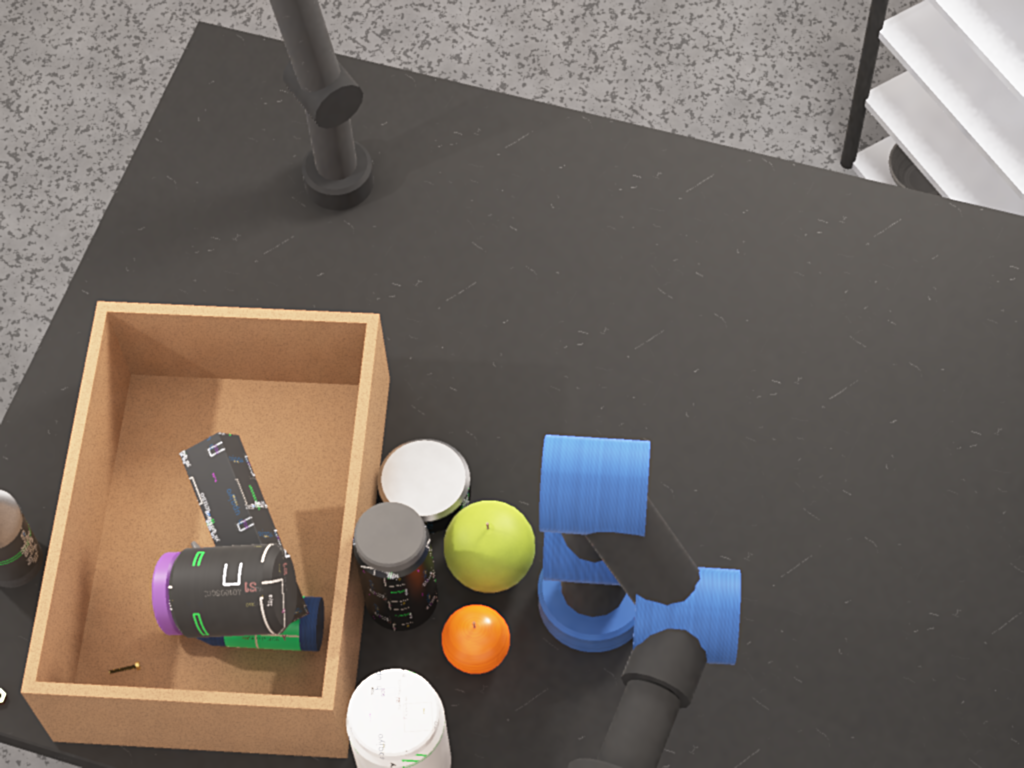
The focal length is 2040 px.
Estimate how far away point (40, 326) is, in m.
2.721
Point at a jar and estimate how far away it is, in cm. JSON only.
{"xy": [397, 723], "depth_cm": 165.7}
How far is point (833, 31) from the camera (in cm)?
292.8
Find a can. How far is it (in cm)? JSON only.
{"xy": [426, 481], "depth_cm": 186.9}
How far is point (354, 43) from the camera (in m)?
2.941
